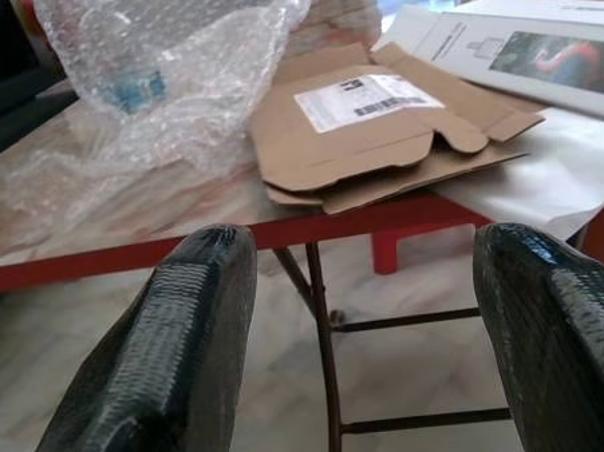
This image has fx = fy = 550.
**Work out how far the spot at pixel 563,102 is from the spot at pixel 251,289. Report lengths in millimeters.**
around 299 millimeters

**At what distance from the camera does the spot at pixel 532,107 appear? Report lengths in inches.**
around 13.6 inches

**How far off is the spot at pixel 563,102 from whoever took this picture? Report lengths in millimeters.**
around 330 millimeters

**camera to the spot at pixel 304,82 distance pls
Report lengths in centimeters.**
around 48.3 centimeters

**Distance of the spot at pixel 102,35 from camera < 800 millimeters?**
yes

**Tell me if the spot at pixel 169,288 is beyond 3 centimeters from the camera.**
yes

